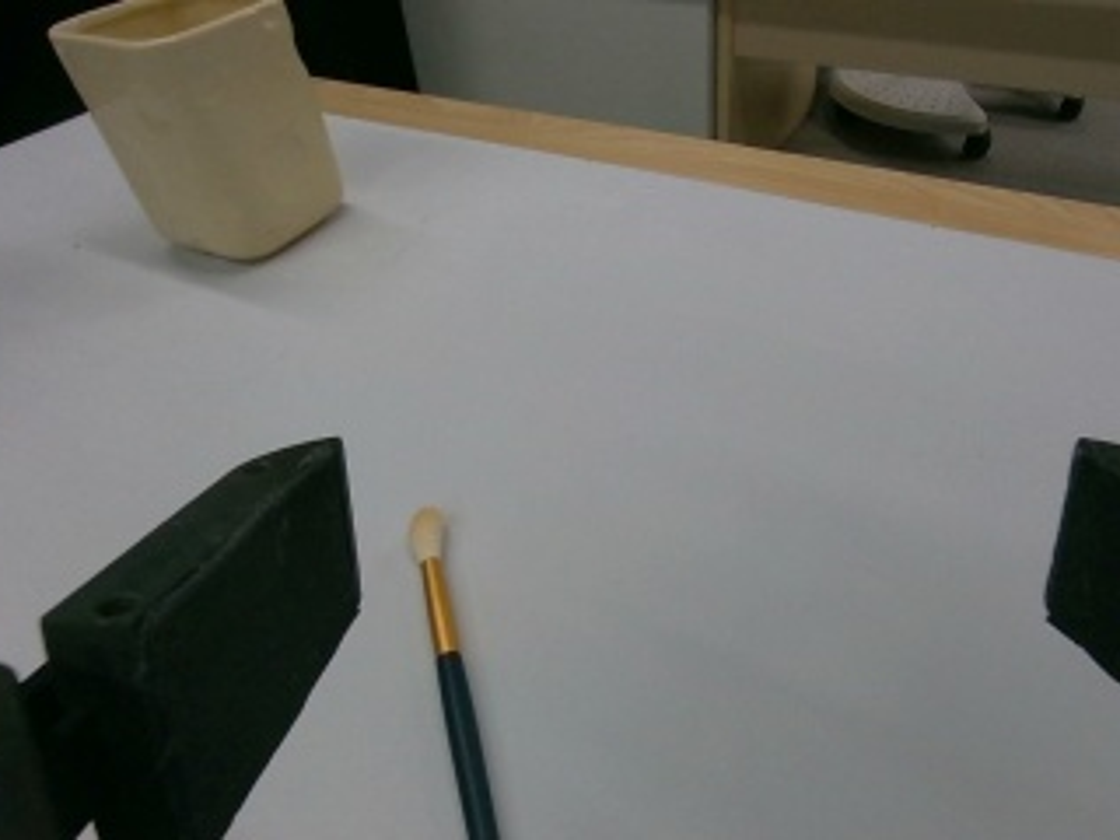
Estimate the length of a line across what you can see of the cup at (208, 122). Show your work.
Actual span ~ 9.8 cm
Edges: (113, 156), (308, 88)
Span in the image = sqrt((308 - 113)**2 + (156 - 88)**2) = 207 px
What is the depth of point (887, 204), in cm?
42.9
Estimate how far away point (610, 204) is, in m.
0.41
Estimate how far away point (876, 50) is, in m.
1.29
